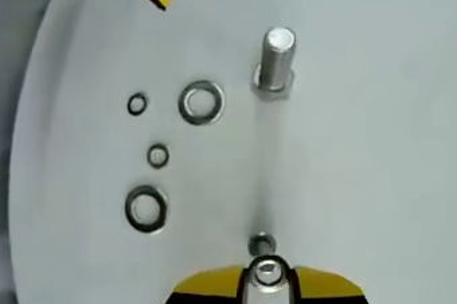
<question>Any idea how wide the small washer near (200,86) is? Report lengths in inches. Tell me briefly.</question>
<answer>Measured across, the small washer near (200,86) comes to 1.3 in.</answer>
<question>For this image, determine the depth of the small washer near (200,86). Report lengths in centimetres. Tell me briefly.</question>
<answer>From the viewpoint of this photo, the small washer near (200,86) is 21.3 cm away.</answer>
